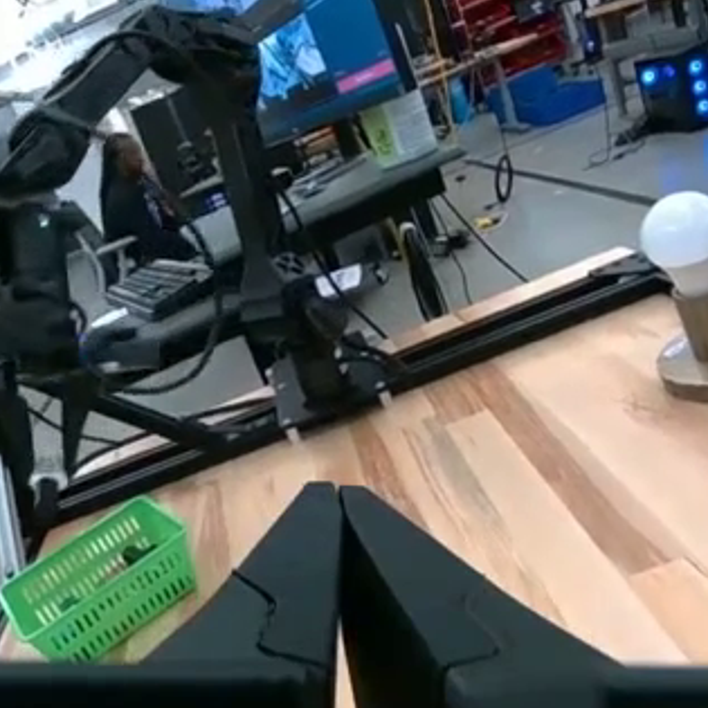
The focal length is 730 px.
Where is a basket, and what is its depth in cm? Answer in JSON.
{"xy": [129, 585], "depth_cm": 57.7}
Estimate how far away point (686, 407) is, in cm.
56.8
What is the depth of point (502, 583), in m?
0.48
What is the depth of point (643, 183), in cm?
382.6
